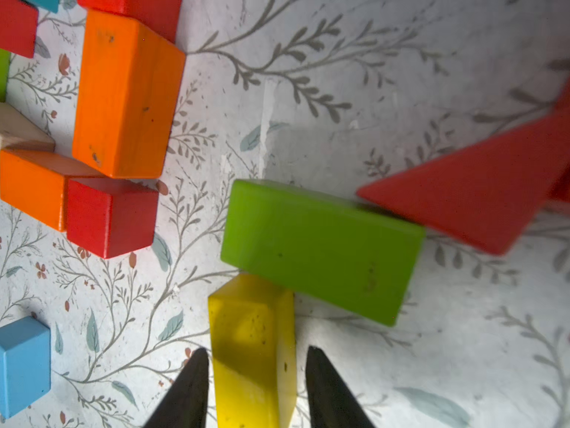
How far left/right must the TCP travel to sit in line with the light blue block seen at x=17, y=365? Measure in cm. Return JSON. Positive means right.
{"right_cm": -18.1}

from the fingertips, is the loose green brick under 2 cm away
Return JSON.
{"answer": false}

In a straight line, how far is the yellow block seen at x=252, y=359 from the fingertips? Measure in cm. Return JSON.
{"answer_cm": 0.6}

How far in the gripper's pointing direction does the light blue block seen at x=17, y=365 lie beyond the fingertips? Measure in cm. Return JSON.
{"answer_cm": 5.6}

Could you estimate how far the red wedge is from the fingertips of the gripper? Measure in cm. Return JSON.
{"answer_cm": 8.3}

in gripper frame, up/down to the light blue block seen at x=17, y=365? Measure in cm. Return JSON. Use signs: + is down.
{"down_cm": 8.5}

